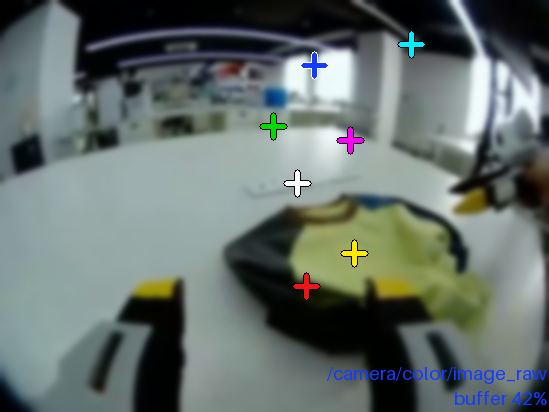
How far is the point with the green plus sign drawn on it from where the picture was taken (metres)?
2.37 m

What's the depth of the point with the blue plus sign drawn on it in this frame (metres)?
5.04 m

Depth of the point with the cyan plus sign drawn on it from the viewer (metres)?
2.85 m

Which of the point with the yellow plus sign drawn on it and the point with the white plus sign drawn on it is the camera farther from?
The point with the white plus sign drawn on it

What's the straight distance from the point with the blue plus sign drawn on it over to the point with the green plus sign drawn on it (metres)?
4.24 m

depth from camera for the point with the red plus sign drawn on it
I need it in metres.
0.18 m

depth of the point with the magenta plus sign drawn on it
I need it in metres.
0.87 m

